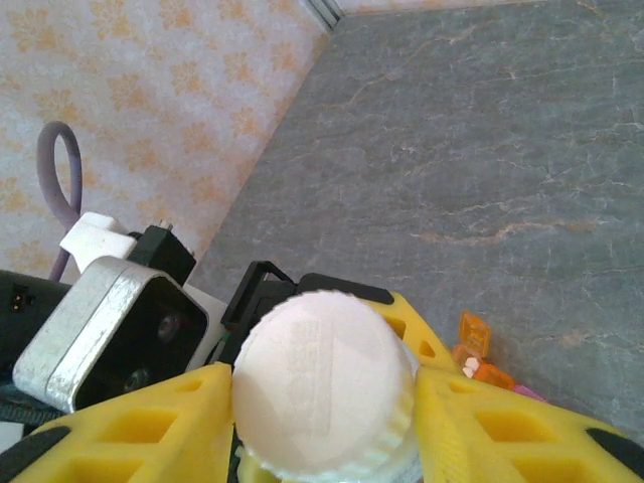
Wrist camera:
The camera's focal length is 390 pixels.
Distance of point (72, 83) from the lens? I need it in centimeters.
In camera coordinates, point (72, 83) has a depth of 53.8cm.
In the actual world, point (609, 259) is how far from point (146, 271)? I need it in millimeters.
Point (146, 271) lies at a distance from point (609, 259) of about 355mm.
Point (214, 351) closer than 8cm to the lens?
No.
